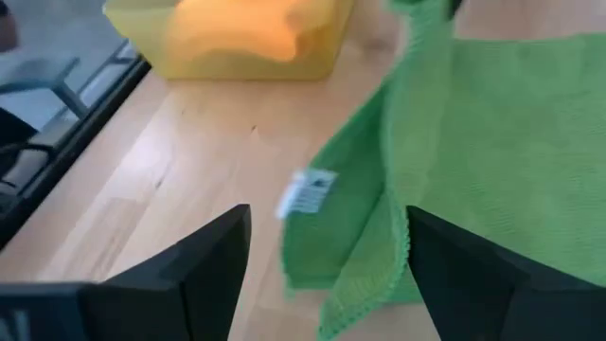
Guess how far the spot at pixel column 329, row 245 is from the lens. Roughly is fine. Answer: 0.15 m
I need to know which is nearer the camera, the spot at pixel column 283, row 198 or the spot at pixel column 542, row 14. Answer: the spot at pixel column 283, row 198
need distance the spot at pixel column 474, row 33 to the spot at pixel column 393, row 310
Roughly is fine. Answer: 0.22 m
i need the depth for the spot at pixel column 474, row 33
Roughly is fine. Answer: 0.24 m
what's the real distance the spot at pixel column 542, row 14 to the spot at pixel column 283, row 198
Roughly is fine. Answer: 0.24 m
